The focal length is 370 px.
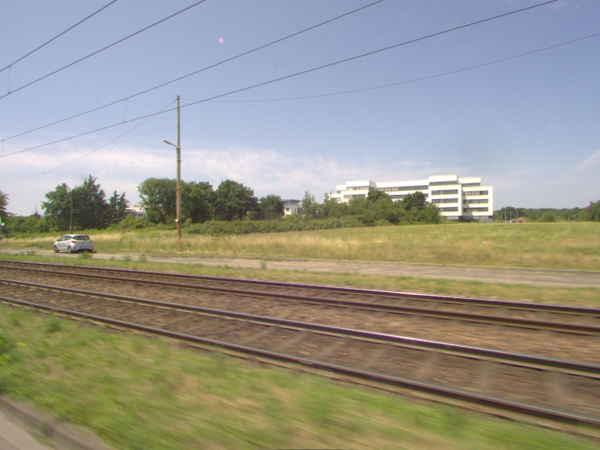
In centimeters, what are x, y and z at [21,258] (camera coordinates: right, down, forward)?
(-1690, 197, 2283)

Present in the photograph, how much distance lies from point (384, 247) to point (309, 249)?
443cm

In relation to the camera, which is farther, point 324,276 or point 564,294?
point 324,276

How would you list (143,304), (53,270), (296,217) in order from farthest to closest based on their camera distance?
(296,217) > (53,270) > (143,304)

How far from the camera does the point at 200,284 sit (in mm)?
11877

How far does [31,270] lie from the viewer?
16779mm

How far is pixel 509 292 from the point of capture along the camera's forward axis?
871 cm

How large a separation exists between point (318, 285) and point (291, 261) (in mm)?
9509

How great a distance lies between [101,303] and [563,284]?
12.7 metres

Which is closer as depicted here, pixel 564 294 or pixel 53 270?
pixel 564 294

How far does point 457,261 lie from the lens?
16248 millimetres

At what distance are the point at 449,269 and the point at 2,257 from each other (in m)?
25.0

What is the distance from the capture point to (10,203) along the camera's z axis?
5236 cm

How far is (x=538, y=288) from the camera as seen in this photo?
350 inches

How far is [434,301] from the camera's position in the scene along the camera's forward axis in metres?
8.55

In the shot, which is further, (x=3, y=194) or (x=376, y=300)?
(x=3, y=194)

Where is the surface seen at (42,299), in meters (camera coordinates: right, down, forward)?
(-6.81, 1.89, 9.91)

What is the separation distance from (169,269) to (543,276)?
559 inches

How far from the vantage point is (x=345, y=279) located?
11115mm

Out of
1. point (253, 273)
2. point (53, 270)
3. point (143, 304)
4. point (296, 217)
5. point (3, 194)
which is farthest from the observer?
point (296, 217)

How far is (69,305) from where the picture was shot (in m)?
9.10

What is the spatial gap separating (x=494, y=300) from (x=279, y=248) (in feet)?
48.6

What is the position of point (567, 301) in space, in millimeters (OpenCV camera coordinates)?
(5919, 1622, 7937)
